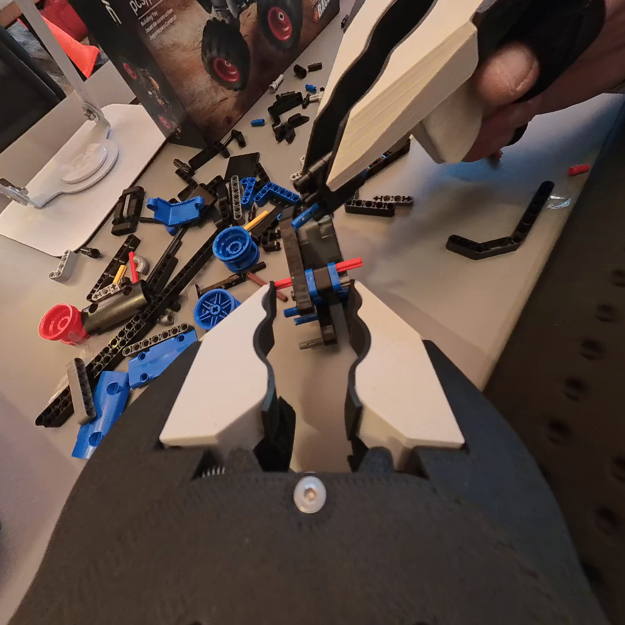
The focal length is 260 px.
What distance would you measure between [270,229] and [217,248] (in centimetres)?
4.5

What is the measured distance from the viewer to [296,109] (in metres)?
0.278

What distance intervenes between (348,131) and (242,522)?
125mm

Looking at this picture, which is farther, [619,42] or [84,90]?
[84,90]

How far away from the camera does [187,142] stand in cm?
28.9

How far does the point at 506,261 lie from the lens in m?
0.169

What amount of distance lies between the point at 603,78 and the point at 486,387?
0.587 ft

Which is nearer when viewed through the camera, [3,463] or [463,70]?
[463,70]

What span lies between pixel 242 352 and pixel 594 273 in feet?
0.596

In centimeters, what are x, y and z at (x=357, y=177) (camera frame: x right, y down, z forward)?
(2.1, -6.3, 12.3)

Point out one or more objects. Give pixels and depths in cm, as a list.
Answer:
- blue pin [306,215]: 13.3 cm
- red wheel [57,326]: 21.7 cm
- black angled beam [506,249]: 16.7 cm
- grey table [423,287]: 17.5 cm

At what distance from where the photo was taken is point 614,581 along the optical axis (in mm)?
96

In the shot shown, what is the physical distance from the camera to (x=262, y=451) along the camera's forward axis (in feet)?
0.493

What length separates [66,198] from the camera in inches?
11.89

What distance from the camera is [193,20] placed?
0.219 meters

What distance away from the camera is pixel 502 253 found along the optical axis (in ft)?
0.558

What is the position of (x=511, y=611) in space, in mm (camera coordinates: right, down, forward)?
(28, 42, 37)

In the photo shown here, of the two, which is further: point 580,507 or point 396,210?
point 396,210
